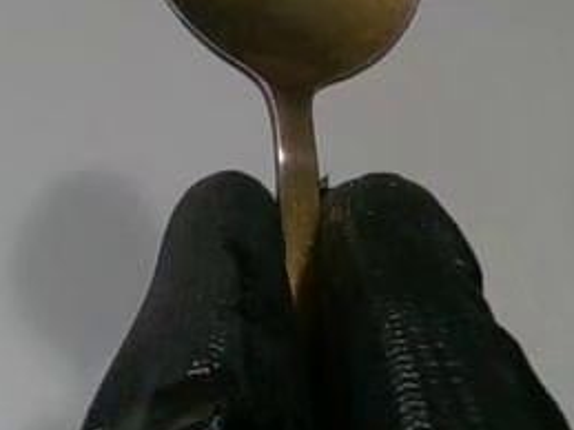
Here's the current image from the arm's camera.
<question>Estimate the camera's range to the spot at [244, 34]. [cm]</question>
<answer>11.9</answer>
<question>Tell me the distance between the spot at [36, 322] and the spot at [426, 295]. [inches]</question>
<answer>7.5</answer>
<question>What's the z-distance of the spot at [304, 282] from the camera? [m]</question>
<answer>0.093</answer>
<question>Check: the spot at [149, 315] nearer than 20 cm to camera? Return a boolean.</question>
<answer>true</answer>
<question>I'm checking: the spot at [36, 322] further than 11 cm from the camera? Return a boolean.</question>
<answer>true</answer>
